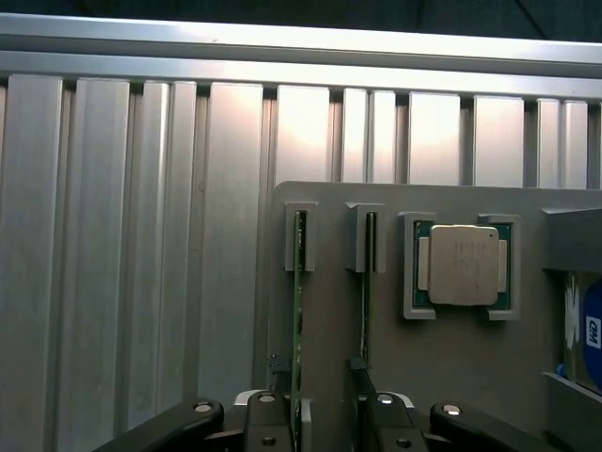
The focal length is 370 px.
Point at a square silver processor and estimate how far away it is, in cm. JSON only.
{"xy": [463, 259], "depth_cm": 19.8}
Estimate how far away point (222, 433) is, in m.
0.090
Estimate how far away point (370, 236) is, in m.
0.184
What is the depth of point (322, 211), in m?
0.212
